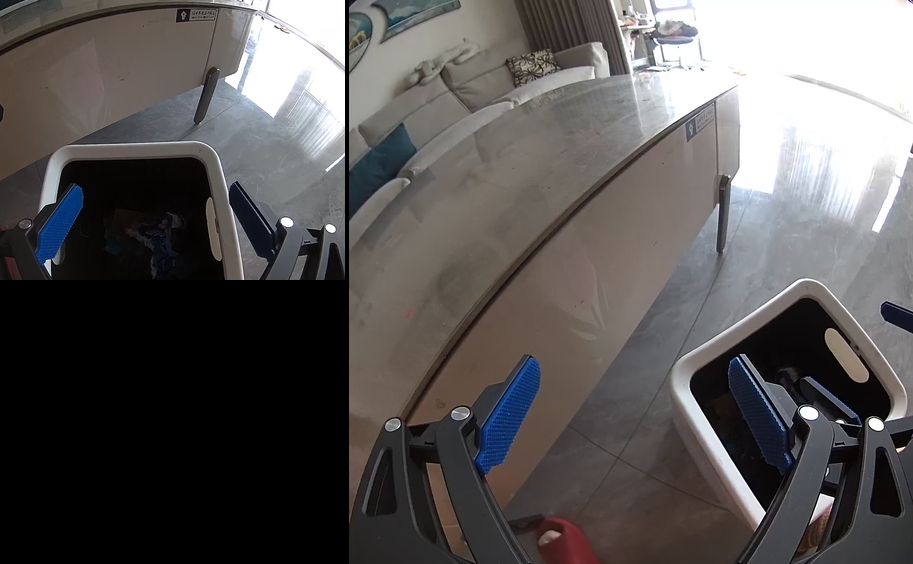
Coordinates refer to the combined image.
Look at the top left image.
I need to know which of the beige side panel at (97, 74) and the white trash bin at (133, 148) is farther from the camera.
beige side panel
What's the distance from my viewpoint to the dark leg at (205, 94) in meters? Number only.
0.523
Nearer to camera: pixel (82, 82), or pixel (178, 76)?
pixel (82, 82)
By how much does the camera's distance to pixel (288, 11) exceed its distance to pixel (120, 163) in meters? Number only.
2.085
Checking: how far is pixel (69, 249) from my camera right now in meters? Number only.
0.181
